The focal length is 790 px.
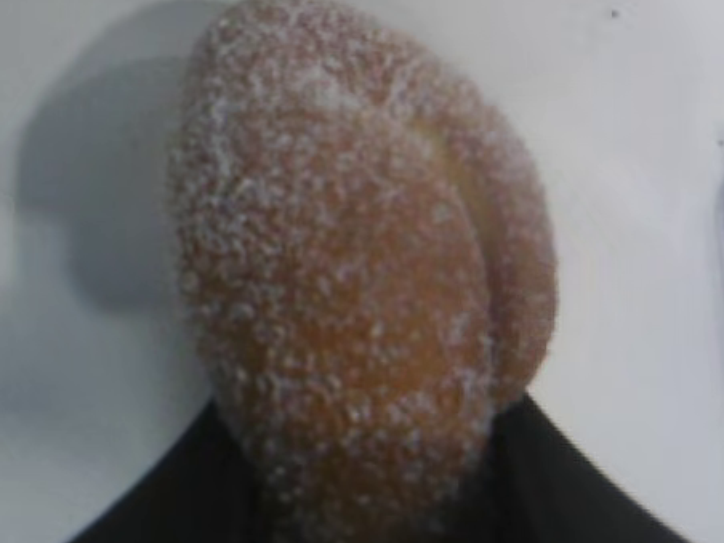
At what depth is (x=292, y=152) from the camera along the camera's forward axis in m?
0.085

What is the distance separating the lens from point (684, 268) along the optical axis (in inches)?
6.28

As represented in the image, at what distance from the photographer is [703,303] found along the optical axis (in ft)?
0.530

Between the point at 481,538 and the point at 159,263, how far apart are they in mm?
72

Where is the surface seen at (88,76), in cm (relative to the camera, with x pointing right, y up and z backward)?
(-4.5, 3.2, -12.8)

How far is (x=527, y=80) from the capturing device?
147 mm

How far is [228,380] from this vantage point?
0.084 m

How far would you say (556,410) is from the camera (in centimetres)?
15.7

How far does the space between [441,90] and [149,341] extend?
0.071 meters

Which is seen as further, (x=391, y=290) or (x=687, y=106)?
(x=687, y=106)

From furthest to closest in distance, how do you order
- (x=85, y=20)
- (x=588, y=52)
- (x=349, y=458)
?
(x=588, y=52) > (x=85, y=20) > (x=349, y=458)

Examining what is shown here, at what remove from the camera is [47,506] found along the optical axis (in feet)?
0.446

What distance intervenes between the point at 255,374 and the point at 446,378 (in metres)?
0.020

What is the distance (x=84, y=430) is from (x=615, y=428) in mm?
100

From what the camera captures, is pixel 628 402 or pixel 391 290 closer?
pixel 391 290

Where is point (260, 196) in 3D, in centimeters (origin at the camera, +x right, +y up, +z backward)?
(-1.1, 0.8, -8.3)

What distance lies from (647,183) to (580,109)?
0.020 m

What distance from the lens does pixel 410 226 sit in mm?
85

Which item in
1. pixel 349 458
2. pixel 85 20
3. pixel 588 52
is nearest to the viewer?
pixel 349 458

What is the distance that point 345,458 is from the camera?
82 millimetres

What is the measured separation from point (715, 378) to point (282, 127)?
0.389 ft

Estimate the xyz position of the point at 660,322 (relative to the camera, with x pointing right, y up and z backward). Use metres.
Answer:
(0.060, -0.010, -0.160)

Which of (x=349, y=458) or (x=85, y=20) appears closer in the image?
(x=349, y=458)
